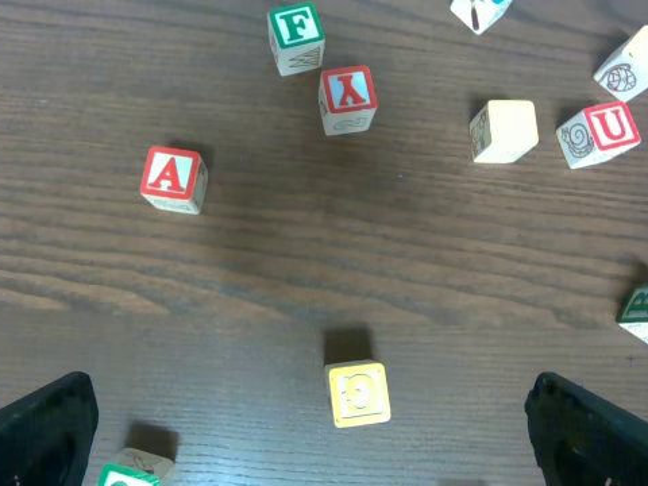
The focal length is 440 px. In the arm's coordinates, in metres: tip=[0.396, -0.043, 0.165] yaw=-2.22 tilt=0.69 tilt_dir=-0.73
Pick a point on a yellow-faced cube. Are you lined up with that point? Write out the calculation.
Yellow-faced cube: pixel (354, 378)
Spot straight below the gripper: (286, 366)
Gap right in the picture ≈ 0.036 m
Gap up in the picture ≈ -0.006 m
Picture right, in the arm's axes = (cos(yaw), sin(yaw)) = (cos(-2.22), sin(-2.22)) = (-0.605, -0.797)
Picture up, in the arm's axes = (-sin(yaw), cos(yaw)) = (0.797, -0.605)
Move = gap right · picture right + gap up · picture up = 0.036 · (-0.605, -0.797) + (-0.006) · (0.797, -0.605) = (-0.027, -0.025) m
Target = tip + move = (0.396, -0.043) + (-0.027, -0.025) = (0.369, -0.068) m
Length of the move = √((-0.027)² + (-0.025)²) = 0.037 m
Lined up (within 0.02 m)? 0.037 ≥ 0.02, so no
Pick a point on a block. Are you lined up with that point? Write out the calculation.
Block: pixel (639, 62)
Spot straight below the gripper: (286, 366)
Gap right in the picture ≈ 0.224 m
Gap up in the picture ≈ 0.191 m
Picture right, in the arm's axes = (cos(yaw), sin(yaw)) = (cos(-2.22), sin(-2.22)) = (-0.605, -0.797)
Picture up, in the arm's axes = (-sin(yaw), cos(yaw)) = (0.797, -0.605)
Move = gap right · picture right + gap up · picture up = 0.224 · (-0.605, -0.797) + 0.191 · (0.797, -0.605) = (0.017, -0.294) m
Target = tip + move = (0.396, -0.043) + (0.017, -0.294) = (0.413, -0.337) m
Length of the move = √(0.017² + (-0.294)²) = 0.294 m
Lined up (within 0.02 m)? 0.294 ≥ 0.02, so no
